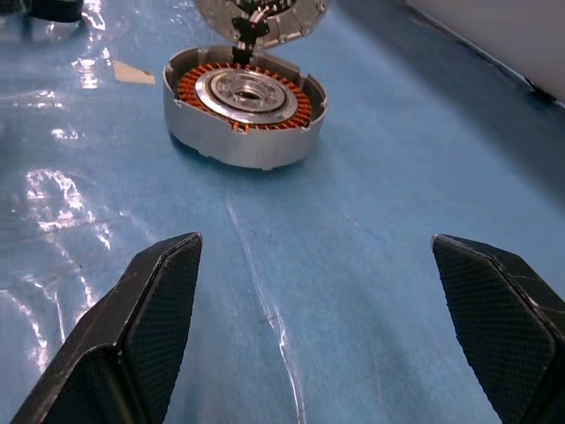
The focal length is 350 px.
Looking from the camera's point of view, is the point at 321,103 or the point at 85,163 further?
the point at 321,103

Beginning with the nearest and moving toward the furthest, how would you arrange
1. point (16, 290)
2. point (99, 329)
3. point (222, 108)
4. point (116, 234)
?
point (99, 329), point (16, 290), point (116, 234), point (222, 108)

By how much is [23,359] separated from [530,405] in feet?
0.44

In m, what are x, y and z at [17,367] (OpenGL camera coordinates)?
(-0.080, -0.047, -0.106)

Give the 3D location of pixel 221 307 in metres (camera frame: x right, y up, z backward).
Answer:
(-0.023, -0.037, -0.138)

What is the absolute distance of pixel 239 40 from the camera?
0.743 ft

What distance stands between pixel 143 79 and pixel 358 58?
226 millimetres

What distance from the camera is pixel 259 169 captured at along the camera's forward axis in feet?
0.66

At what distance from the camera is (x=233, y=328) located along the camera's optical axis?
134 millimetres

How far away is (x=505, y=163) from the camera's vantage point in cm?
28.6

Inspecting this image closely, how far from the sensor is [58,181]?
0.517ft

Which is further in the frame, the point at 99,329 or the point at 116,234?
the point at 116,234

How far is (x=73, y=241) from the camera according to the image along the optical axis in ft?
0.46

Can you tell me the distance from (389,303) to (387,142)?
14.0cm

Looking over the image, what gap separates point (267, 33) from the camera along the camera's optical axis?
0.23 meters

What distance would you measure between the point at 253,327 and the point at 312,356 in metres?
0.03

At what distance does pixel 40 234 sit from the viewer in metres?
0.14

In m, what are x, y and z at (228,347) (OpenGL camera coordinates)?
(-0.018, -0.049, -0.128)

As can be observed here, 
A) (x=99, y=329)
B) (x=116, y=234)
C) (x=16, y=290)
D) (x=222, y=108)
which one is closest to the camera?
(x=99, y=329)

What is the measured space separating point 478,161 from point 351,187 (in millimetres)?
135

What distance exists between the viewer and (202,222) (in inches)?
6.46

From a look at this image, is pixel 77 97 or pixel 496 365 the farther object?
pixel 77 97

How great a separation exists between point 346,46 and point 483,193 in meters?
0.22
